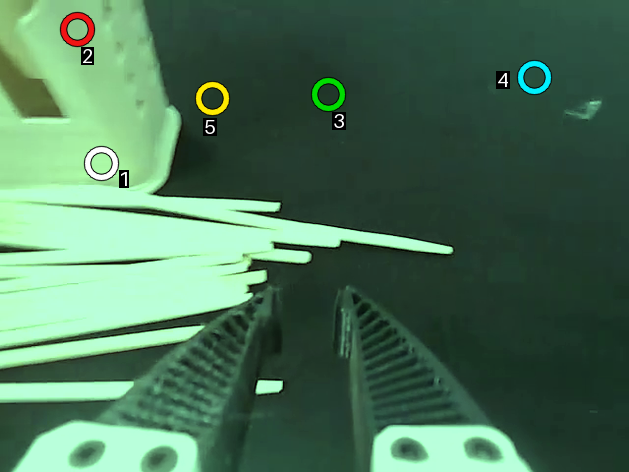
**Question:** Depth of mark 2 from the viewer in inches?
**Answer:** 6.2in

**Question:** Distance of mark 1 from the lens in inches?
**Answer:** 8.5in

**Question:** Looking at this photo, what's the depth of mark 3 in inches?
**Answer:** 10.9in

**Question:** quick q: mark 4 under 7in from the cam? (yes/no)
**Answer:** no

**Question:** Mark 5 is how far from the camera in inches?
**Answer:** 10.7in

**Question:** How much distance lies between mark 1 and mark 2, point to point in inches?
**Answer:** 2.8in

